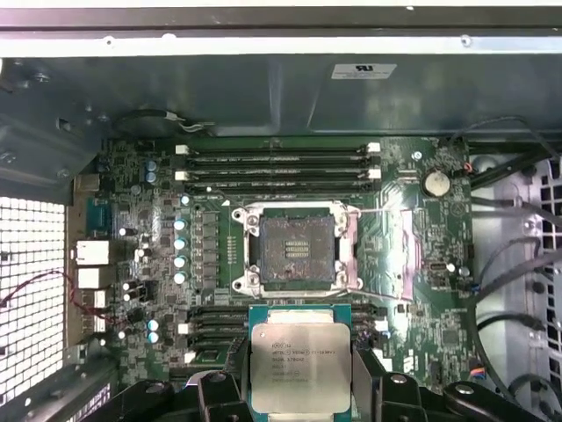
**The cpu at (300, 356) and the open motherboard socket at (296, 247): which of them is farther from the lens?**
open motherboard socket

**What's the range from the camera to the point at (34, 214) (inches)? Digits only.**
8.3

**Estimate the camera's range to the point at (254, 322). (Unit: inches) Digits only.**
6.0

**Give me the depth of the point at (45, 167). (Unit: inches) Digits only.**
7.8

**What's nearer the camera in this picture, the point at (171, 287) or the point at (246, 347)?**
point at (246, 347)

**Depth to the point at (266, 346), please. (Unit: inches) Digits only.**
5.9

